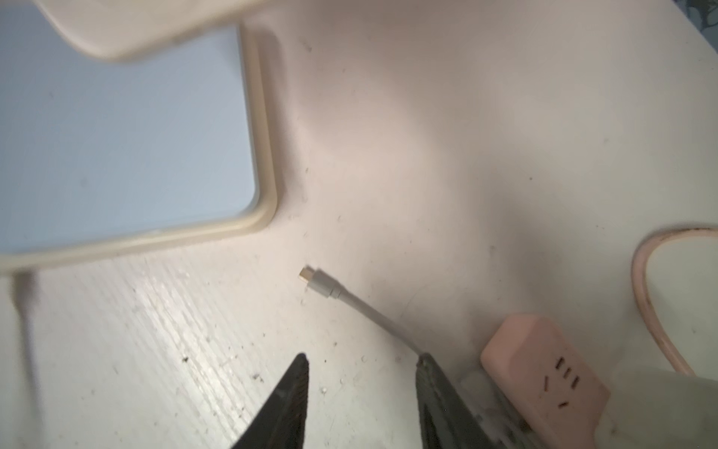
Question: Need depth of pixel [611, 140] from the camera.
Answer: 206 mm

Question: Report the depth value at pixel [189, 427].
Answer: 140 mm

Question: Is pixel [155, 281] or is pixel [655, 191] the farther one from the camera?
Answer: Pixel [655, 191]

Question: Distance to pixel [264, 266] exceeds distance to pixel [214, 163] by how much?
Answer: 27 mm

Question: Less than 320 mm from the camera: is that where the power strip at [544, 369] is? Write 1 for yes and 0 for no.
Answer: 1

Question: Please determine how far apart the power strip at [544, 369] and pixel [236, 123] are.
Answer: 215 mm

Question: Between pixel [189, 427] and pixel [214, 163], how far is it?
Answer: 137 mm

